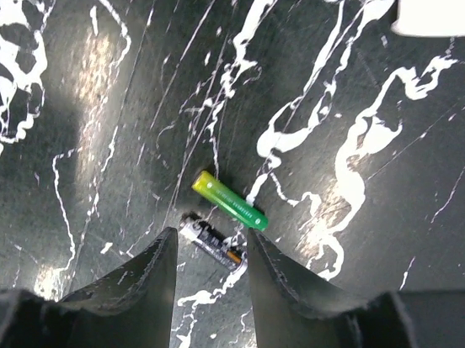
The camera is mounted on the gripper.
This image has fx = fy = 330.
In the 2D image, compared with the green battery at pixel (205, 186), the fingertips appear lower.
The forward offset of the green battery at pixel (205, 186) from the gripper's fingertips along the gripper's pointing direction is 1.0 inches.
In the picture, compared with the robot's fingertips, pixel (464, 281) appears lower.
